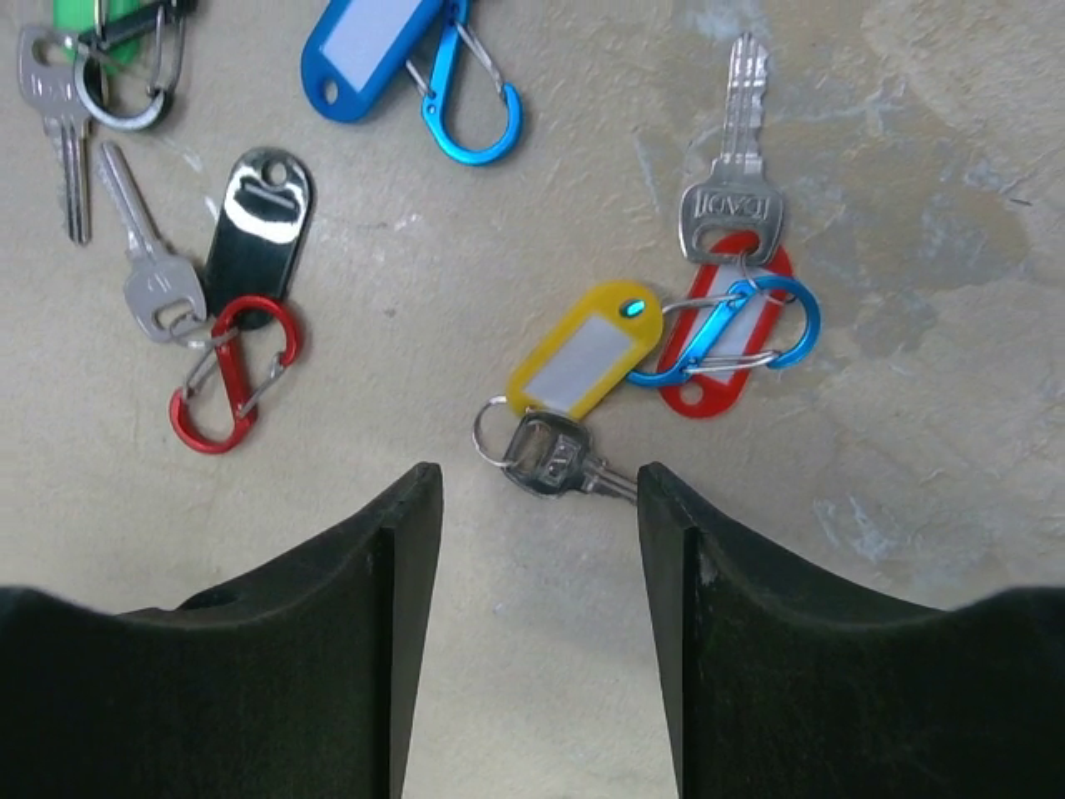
From the camera's view, would pushing the yellow tag near (611, 328) on its right side make it slide toward the red clip near (227, 350)? Answer: yes
Excluding the object nearer the right edge of the view, which one remains, the red clip near (227, 350) or the blue clip near (456, 32)? Answer: the red clip
If you widened the canvas to add room next to the blue tag near (360, 42) on the side away from the yellow tag near (611, 328), which edge would you extend, left or right? Answer: left
Compared with the right side of the image, does the left side show less or more of the blue tag near (360, 42)? Answer: more
